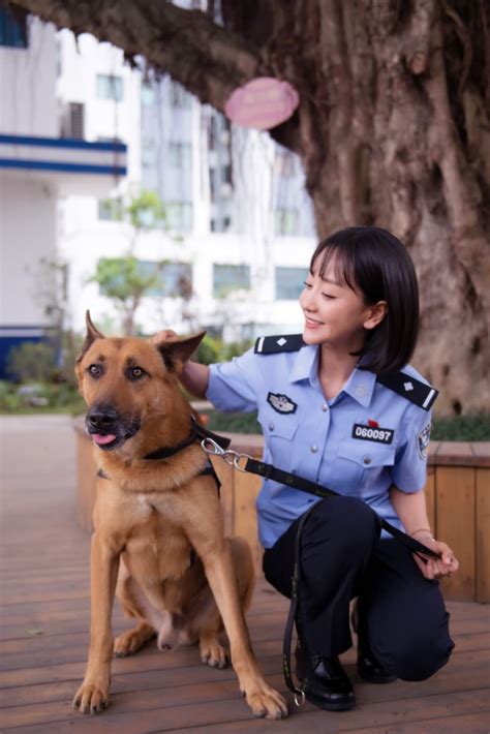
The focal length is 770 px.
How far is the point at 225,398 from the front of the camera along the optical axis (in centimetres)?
255

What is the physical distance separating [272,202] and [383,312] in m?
2.86

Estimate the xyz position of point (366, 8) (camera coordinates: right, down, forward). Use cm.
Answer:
(57, -167, 358)

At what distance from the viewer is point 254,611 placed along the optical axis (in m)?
3.03

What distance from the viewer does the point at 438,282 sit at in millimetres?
3893

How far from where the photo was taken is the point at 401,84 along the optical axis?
362 cm

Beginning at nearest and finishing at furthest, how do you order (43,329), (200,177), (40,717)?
1. (40,717)
2. (200,177)
3. (43,329)

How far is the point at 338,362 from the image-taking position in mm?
2387

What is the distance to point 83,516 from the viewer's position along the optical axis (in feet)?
14.6

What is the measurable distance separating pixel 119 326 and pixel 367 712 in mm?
15076

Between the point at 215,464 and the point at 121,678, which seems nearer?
the point at 121,678

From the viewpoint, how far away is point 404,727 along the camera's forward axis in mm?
2029

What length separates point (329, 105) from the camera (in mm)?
4055

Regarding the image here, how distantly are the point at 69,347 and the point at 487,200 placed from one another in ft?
30.3

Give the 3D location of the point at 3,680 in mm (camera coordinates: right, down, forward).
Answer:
(-736, 957, 2340)

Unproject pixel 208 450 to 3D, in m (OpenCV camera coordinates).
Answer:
(-0.11, 0.26, 2.37)

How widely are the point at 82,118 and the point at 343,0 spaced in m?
15.1

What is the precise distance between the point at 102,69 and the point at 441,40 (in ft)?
7.72

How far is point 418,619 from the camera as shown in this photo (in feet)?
6.91

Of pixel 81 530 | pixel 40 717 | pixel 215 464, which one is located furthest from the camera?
pixel 81 530

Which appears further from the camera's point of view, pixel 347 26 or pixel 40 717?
pixel 347 26

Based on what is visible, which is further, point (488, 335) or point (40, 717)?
point (488, 335)

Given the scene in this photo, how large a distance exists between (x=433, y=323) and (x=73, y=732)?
8.81 ft
